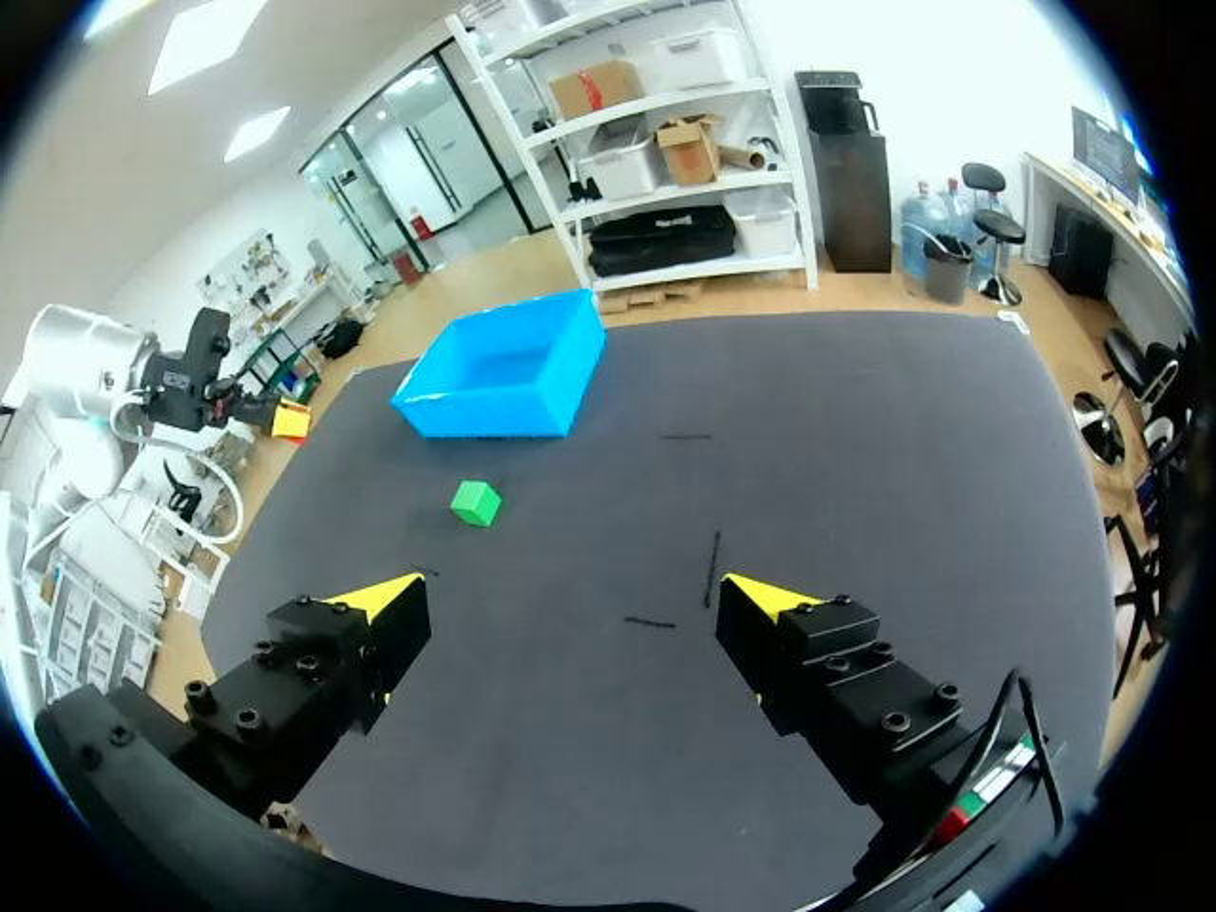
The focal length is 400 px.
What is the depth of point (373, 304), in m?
3.959
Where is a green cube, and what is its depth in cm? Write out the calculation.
Position in the image: (475, 500)
Edges: (457, 491), (496, 514)
Size in the image = sqrt((496 - 457)^2 + (514 - 491)^2) = 45 px
Real size ≈ 4.3 cm
Depth = focal length * real size / size in the image = 400 * 4.3 / 45 = 38.2 cm
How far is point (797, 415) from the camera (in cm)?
31.3
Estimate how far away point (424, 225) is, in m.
3.591
